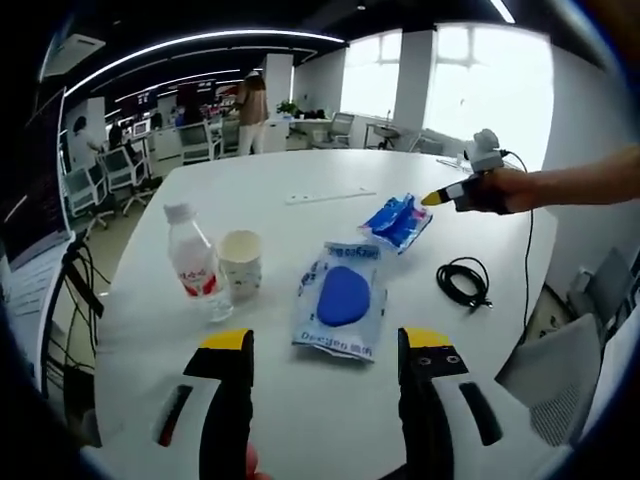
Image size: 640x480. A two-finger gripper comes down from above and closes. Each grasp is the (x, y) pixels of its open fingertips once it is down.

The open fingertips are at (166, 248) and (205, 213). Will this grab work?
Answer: Yes

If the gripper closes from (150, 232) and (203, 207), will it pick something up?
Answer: No

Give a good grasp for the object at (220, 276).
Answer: [[161, 238], [206, 225]]

